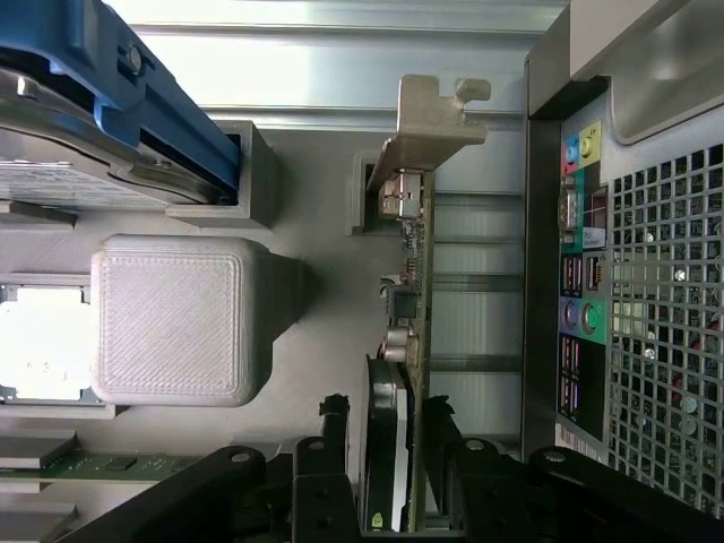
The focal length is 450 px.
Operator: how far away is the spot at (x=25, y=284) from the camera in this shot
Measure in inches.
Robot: Maybe 7.8 in.
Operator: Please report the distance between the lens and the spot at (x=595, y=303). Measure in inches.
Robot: Approximately 6.8 in.
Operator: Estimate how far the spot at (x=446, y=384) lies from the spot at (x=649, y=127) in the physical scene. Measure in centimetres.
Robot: They're about 13.9 cm apart.
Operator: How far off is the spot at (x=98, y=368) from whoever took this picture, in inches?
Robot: The depth is 2.9 in.
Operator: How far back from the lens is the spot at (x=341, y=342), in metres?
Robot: 0.215 m, roughly.
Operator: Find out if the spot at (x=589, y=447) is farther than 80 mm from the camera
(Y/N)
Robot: Y.
